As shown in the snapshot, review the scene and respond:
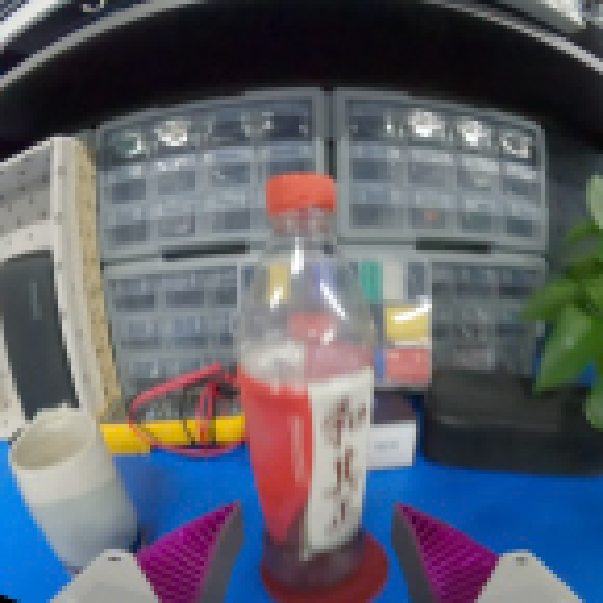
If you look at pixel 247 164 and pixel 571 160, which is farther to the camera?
pixel 571 160

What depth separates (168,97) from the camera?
1.571 feet

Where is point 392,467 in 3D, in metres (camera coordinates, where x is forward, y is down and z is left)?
(0.307, 0.154, -0.086)

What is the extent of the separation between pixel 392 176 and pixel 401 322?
0.160 m

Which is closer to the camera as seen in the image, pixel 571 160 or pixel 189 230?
pixel 189 230

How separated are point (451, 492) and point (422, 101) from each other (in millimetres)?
408

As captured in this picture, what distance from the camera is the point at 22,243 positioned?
14.52 inches

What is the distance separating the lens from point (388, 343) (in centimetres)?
35.4

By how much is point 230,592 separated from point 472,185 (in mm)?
453

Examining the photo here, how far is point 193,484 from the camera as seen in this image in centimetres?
29.0

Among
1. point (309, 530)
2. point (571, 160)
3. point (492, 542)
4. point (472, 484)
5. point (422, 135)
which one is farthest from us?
point (571, 160)

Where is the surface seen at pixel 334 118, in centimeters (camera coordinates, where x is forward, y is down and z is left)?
(36.1, -20.3, -3.4)

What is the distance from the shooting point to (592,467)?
234mm

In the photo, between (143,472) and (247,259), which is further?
(247,259)

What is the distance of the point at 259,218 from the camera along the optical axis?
0.387 m

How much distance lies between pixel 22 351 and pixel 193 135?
1.000 feet

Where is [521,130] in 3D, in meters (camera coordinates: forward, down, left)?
(0.355, -0.230, -0.269)

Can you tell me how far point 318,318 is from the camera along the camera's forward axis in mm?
134

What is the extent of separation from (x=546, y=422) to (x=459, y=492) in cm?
10.0

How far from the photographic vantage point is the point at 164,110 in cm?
35.6

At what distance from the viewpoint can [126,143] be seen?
36.3 cm

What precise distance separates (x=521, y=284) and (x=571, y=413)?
194 mm

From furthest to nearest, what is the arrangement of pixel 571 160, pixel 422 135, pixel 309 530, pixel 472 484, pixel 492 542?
pixel 571 160 → pixel 422 135 → pixel 472 484 → pixel 492 542 → pixel 309 530
